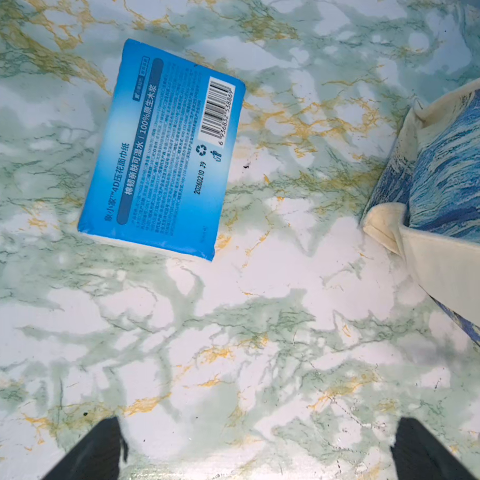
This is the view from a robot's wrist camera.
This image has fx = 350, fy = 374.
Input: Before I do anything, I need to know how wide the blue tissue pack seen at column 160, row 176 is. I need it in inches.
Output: roughly 3.4 in
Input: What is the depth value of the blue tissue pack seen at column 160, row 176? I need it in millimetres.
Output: roughly 240 mm
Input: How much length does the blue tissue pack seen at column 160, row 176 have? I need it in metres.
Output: roughly 0.128 m
